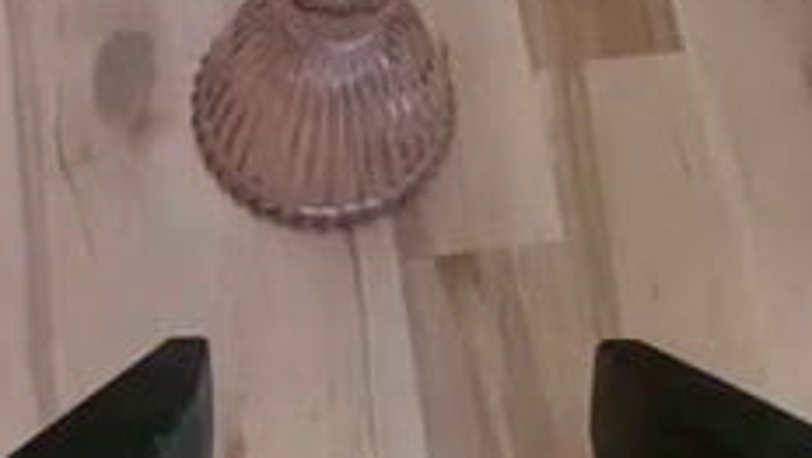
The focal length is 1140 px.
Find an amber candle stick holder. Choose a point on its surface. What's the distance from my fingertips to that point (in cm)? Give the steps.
Where the fingertips would meet: at (423, 389), depth: about 10.9 cm
Amber candle stick holder: at (320, 85), depth: about 26.5 cm
Forward = object depth - fingertip depth = 26.5 - 10.9 = 15.6 cm
Right of the fingertips: about -0.9 cm
Down from the fingertips: about -4.4 cm
Straight-line distance = sqrt(forward^2 + right^2 + down^2) = sqrt(15.6^2 + (-0.9)^2 + (-4.4)^2) = 16.2 cm
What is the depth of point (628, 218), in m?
0.299
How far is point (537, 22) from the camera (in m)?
0.318
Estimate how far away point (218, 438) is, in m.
0.278
